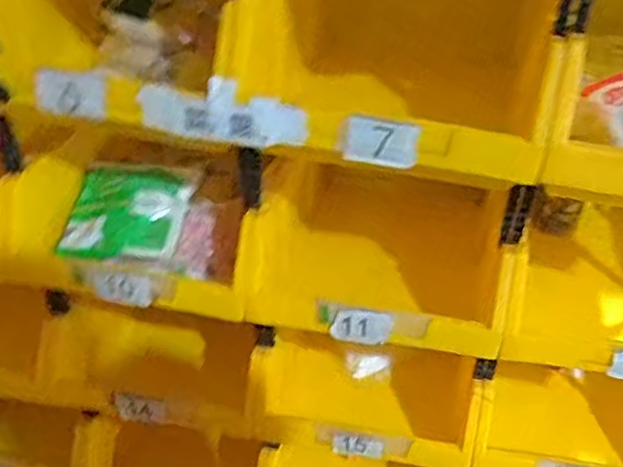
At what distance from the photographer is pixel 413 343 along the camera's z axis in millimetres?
886

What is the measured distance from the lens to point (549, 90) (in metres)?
0.76

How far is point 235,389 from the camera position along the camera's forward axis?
1261 mm

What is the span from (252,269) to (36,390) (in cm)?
48.0

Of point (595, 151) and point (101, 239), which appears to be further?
point (101, 239)

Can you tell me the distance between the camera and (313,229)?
1.10 metres

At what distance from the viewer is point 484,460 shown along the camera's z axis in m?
1.01

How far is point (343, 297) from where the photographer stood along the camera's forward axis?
107.3cm

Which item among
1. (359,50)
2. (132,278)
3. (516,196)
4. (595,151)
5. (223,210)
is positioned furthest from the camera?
(359,50)

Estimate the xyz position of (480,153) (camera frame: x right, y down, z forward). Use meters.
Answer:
(0.177, -0.082, 0.705)

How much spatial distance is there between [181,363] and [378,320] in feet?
1.67

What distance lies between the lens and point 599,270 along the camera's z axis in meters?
1.10

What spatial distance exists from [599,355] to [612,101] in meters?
0.33

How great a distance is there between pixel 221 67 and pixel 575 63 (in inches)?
16.50

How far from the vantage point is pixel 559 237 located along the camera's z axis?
1.15 m

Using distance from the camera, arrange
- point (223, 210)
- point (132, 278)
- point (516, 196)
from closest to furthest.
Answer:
1. point (516, 196)
2. point (132, 278)
3. point (223, 210)

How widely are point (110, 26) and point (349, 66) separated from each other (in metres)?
0.42

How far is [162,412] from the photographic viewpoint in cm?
108.2

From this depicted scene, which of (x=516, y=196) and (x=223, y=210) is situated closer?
(x=516, y=196)

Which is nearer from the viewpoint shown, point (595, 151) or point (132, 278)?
point (595, 151)

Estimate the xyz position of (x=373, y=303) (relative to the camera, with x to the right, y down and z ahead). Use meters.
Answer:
(0.101, 0.114, 1.077)

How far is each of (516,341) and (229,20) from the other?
52.9cm

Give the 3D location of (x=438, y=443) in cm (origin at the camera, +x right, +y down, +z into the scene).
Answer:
(20.1, 33.0, 102.6)
